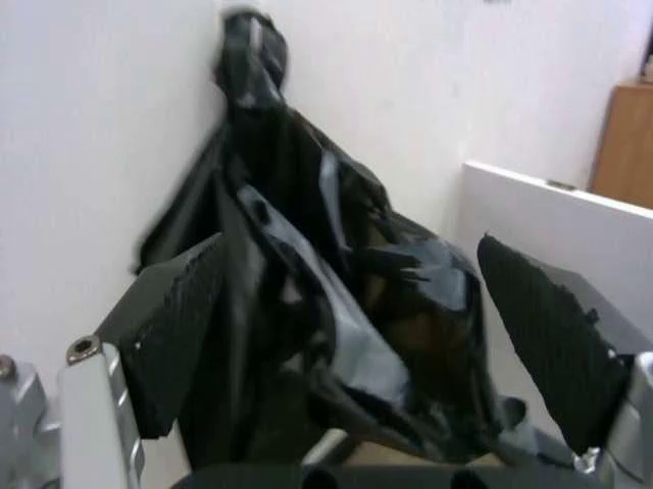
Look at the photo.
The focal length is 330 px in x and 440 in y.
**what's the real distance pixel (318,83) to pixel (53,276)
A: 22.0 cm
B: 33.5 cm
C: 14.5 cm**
B

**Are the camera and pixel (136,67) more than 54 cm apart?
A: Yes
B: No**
B

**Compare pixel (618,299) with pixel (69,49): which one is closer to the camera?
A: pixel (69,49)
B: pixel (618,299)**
A

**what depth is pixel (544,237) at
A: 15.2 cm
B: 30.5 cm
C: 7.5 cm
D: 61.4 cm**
D

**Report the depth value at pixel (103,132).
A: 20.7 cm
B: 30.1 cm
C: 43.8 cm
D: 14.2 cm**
B

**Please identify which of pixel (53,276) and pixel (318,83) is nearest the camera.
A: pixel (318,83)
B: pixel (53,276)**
B

